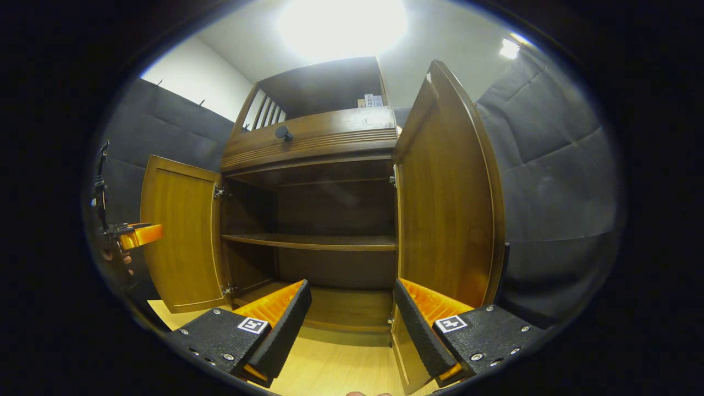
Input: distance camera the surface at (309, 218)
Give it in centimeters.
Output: The surface at (309, 218) sits about 74.4 centimeters away.
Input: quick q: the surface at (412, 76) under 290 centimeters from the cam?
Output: Yes
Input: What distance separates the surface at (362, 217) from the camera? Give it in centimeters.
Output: Looks like 70.7 centimeters.
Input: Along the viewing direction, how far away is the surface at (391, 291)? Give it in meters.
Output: 0.648 meters.
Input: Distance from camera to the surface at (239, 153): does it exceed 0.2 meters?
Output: Yes
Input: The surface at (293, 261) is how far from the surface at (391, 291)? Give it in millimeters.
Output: I'd say 471 millimeters.
